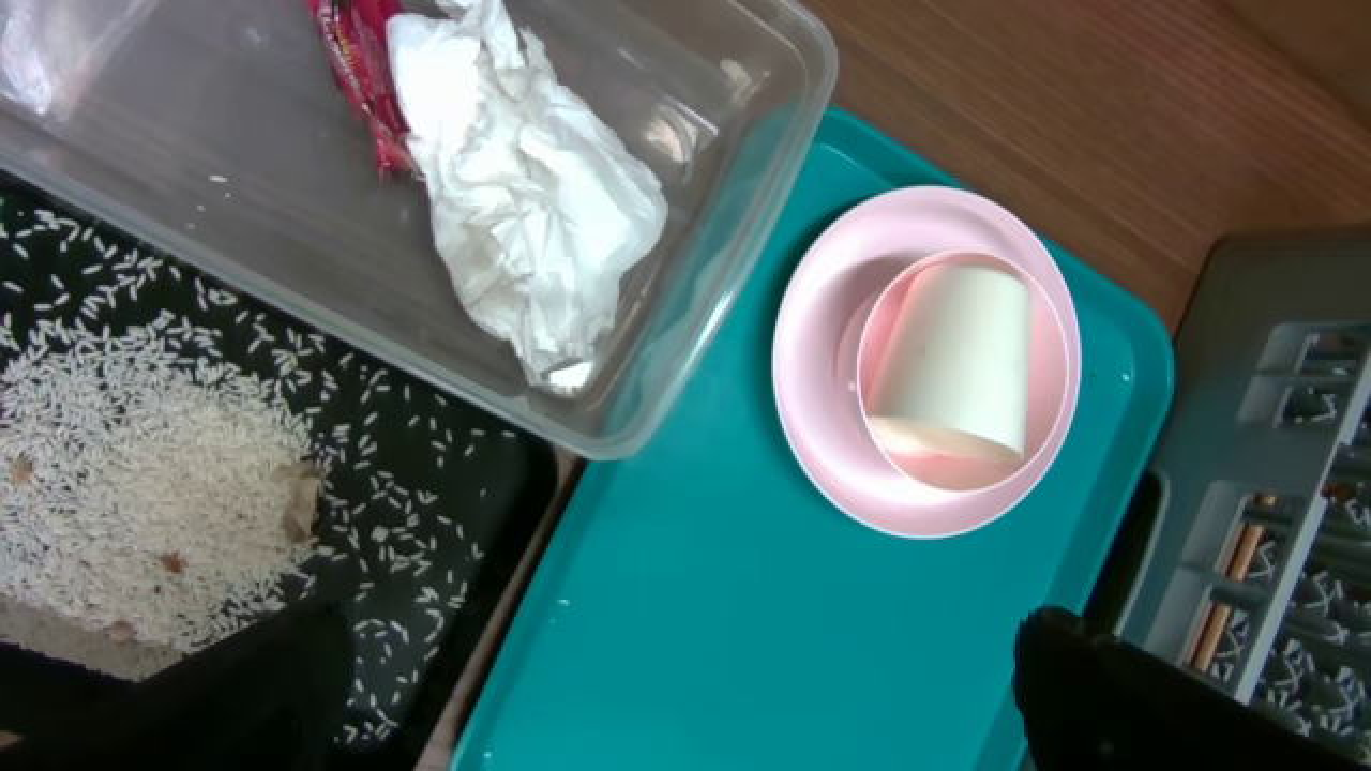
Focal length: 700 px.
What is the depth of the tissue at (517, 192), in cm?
28.3
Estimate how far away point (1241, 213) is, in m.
0.450
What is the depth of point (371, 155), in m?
0.313
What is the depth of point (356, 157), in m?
0.312
